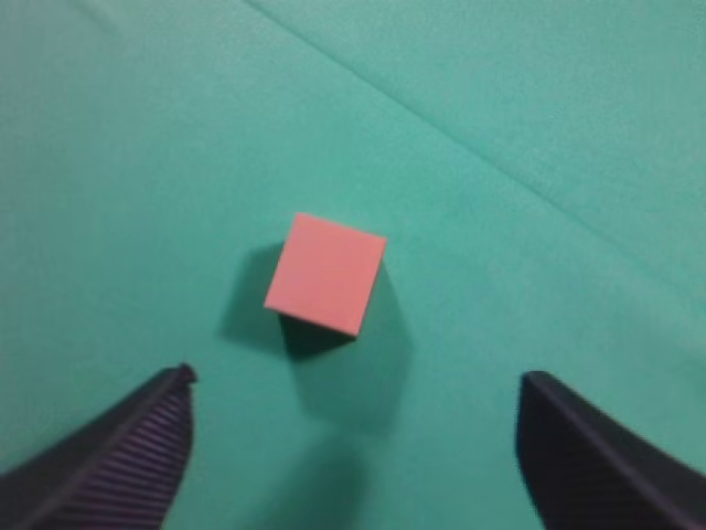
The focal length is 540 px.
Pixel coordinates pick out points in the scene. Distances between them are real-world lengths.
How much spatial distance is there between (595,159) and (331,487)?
156mm

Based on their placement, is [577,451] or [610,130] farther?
[610,130]

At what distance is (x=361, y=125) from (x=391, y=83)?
0.073 ft

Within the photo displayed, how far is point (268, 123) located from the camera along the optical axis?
0.22 m

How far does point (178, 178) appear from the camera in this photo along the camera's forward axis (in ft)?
0.70

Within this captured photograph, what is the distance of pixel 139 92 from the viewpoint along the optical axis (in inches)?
8.80

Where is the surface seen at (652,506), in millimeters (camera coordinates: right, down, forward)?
(38, 33, 69)

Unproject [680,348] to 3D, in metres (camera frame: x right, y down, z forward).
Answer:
(0.115, 0.037, 0.194)

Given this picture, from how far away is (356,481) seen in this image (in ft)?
0.61

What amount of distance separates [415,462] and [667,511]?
4.98 inches

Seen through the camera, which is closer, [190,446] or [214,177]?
[190,446]

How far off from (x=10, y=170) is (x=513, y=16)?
214mm

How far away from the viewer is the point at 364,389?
19.2 cm

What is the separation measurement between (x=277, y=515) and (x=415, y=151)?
0.14 meters

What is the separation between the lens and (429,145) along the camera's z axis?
0.706 ft

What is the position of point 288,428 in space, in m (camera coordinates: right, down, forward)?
(-0.023, 0.064, 0.190)

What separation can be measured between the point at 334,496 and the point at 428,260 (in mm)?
89

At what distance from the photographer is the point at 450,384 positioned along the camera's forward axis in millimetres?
192

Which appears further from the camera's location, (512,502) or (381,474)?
(381,474)

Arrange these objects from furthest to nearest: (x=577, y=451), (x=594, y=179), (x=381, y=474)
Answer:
(x=594, y=179) > (x=381, y=474) > (x=577, y=451)

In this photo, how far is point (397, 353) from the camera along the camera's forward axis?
0.20 meters

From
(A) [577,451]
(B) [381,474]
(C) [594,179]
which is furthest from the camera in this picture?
(C) [594,179]

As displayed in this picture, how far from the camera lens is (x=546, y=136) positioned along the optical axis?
0.21 m
